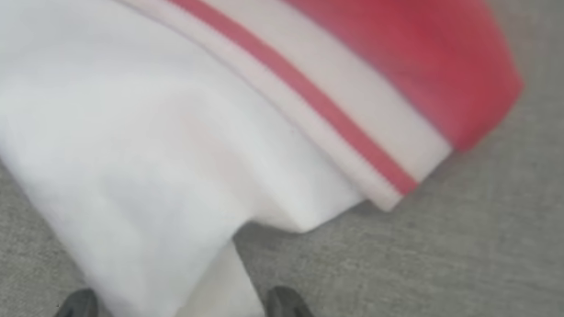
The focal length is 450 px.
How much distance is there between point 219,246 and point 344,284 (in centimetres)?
3.0

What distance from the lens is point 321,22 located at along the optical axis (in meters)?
0.116

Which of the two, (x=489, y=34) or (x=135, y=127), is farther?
(x=489, y=34)

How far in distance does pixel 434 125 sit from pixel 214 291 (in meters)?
0.062

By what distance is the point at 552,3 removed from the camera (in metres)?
0.133

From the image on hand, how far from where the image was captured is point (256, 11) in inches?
4.47

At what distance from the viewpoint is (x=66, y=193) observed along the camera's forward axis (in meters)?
0.095

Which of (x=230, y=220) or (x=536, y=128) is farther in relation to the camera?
(x=536, y=128)

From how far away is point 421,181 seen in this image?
11.4cm

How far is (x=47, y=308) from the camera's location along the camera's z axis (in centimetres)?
10.1

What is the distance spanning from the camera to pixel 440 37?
0.396 ft

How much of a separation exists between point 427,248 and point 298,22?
0.191ft

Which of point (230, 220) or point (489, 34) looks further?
point (489, 34)

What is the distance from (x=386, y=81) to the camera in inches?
4.55

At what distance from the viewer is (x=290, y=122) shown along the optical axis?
0.359ft

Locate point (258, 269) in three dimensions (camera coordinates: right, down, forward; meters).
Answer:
(-0.005, 0.026, 0.106)

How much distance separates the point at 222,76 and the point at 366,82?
3.2 cm

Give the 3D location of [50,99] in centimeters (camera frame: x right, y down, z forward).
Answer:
(-5.2, -1.4, 10.1)

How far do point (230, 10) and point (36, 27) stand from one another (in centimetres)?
4.7

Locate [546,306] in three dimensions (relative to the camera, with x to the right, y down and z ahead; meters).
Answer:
(0.053, 0.030, 0.099)

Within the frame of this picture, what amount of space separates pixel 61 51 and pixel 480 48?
9.7 centimetres
